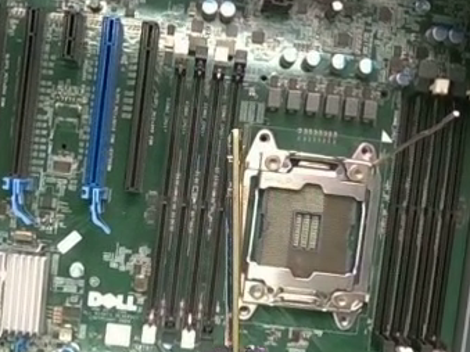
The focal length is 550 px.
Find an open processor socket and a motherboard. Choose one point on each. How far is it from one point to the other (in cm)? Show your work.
Open processor socket: pixel (309, 221), depth: about 29.7 cm
Motherboard: pixel (114, 258), depth: about 29.7 cm
Difference in the image plane: about 10.8 cm
Depth difference = 29.7 - 29.7 = 0.0 cm
Straight-line distance = sqrt(difference in the image plane^2 + depth difference^2) = sqrt(10.8^2 + 0.0^2) = 10.8 cm
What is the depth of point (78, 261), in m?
0.297
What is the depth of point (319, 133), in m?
0.298
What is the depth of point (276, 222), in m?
0.297
